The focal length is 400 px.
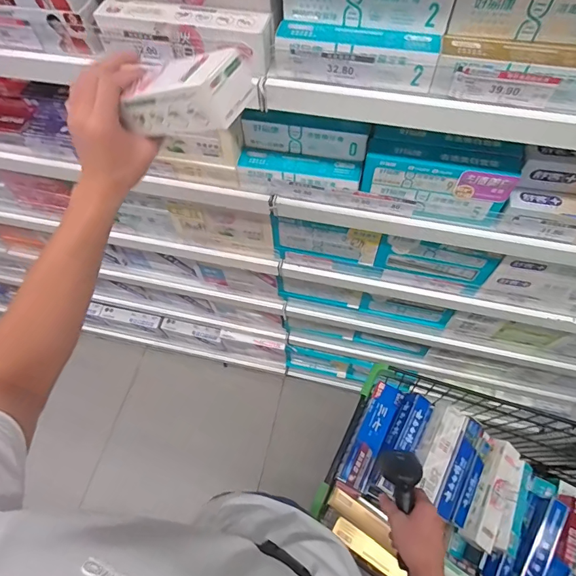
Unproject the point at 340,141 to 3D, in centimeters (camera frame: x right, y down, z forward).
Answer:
(8.7, -24.0, 65.2)

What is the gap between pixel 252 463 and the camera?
4.740 ft

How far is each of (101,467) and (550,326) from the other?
1.476 metres

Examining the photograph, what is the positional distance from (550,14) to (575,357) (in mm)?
812

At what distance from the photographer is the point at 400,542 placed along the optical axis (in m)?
0.530

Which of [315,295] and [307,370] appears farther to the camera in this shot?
[307,370]

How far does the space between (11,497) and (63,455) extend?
1.337 m

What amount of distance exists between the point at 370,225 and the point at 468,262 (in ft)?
0.666

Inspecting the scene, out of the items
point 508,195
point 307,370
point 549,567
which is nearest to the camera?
point 508,195

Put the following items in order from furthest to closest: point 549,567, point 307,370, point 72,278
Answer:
point 307,370
point 549,567
point 72,278

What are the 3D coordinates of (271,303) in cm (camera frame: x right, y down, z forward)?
(-4.4, 4.2, 109.3)

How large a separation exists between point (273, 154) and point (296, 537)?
0.578 m

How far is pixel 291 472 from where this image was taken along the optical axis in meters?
1.448

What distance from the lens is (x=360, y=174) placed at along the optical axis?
2.129 feet

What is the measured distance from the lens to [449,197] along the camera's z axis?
2.055 ft

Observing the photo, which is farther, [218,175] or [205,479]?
[205,479]

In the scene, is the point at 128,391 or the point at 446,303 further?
the point at 128,391

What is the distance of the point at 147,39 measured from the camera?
50.9cm

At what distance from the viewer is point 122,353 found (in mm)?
1534

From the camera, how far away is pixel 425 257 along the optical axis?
0.772 m

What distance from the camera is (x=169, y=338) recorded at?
1.453m

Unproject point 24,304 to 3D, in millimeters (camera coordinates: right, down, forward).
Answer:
(-281, 18, 423)

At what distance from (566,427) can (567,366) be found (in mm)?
339
